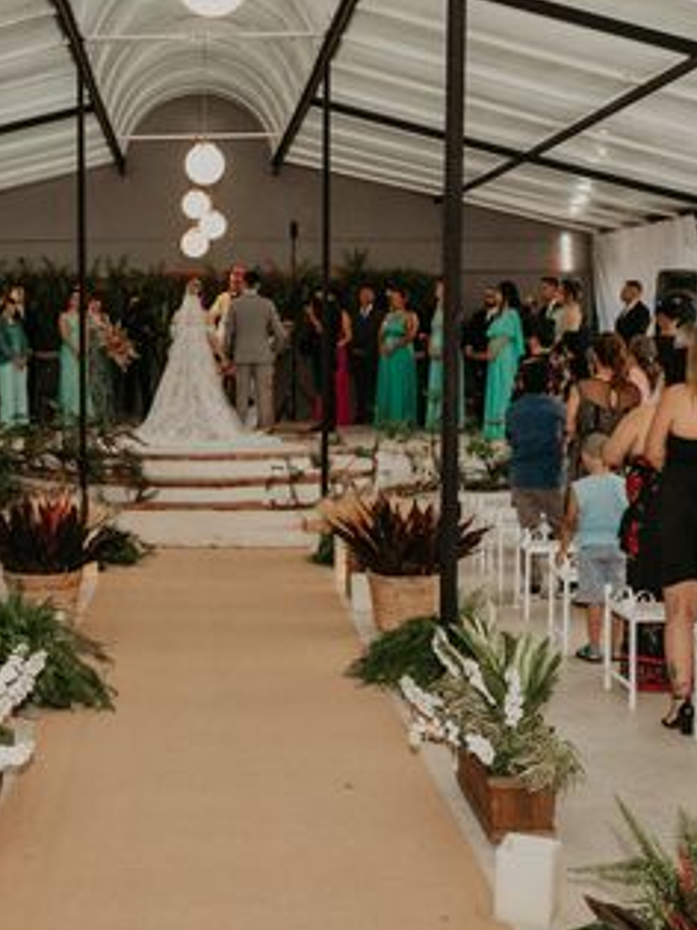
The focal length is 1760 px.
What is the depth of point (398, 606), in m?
8.76
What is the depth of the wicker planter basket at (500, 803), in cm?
538.3
